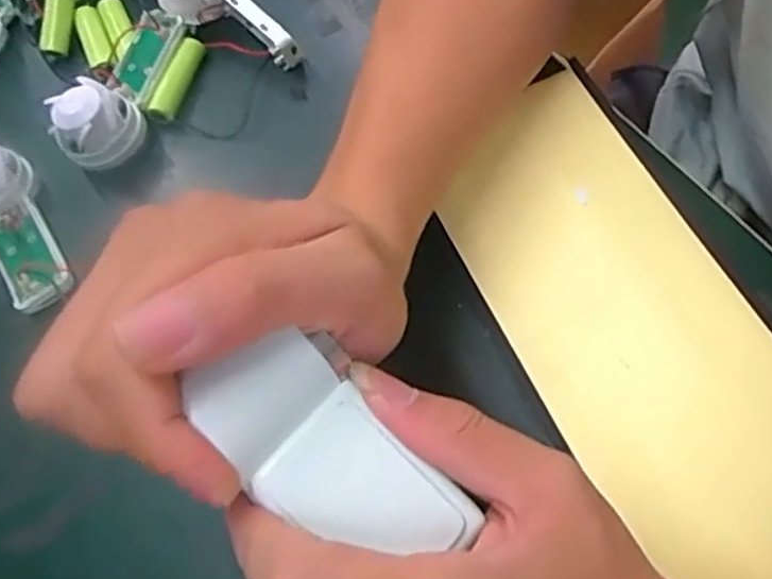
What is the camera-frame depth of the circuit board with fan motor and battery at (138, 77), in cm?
38.1
